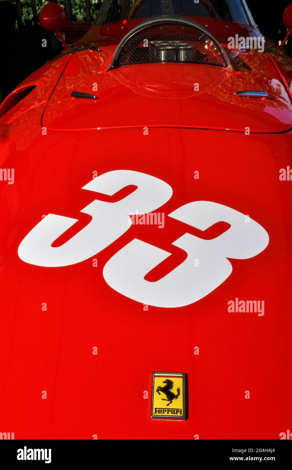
The nearer to the camera, of the hood scoop at (170, 44) and the white number 33 at (143, 252), is the white number 33.
The red side mirror at (52, 17) is at a depth of three hundred eleven centimetres.
The picture puts the chrome trim strip at (252, 94) at a depth of two hundred nineteen centimetres.
The camera's distance to the surface at (84, 129) comes out to two hundred six centimetres.
Measured in 3D, the distance from the hood scoop at (170, 44) to the chrome trim strip at (252, 94) is forty-eight centimetres.
